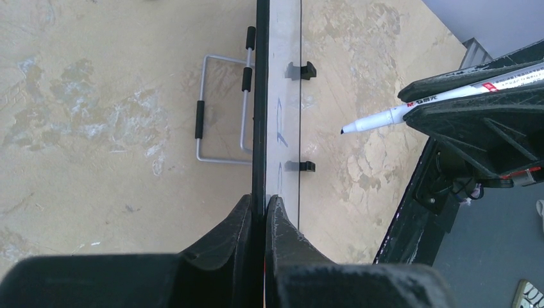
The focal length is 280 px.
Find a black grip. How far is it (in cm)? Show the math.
Pixel: (199, 128)
Opposite edges: (198, 138), (200, 100)
Apparent size = sqrt((200 - 198)^2 + (138 - 100)^2) = 38 px
Actual size ≈ 5.3 cm
Distance from the camera = focal length * actual size / apparent size = 280 * 5.3 / 38 = 39.1 cm
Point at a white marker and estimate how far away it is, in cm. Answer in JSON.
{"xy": [529, 75], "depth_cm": 13.4}
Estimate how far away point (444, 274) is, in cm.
51.1
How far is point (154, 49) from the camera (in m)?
0.371
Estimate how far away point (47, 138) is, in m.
0.320
